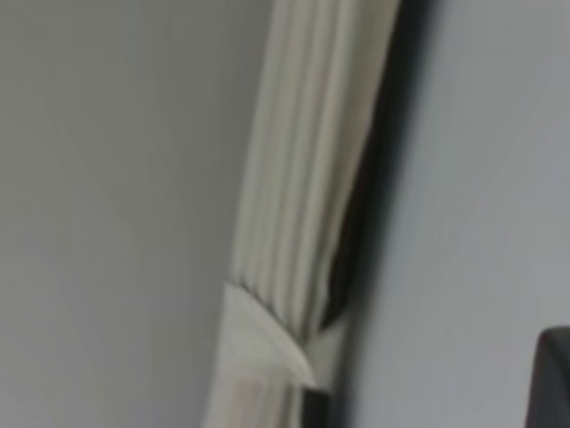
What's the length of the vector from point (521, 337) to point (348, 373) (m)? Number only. 0.46
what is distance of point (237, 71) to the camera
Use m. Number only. 1.46
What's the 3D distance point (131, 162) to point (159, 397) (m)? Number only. 0.35
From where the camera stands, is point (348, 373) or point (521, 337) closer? point (521, 337)
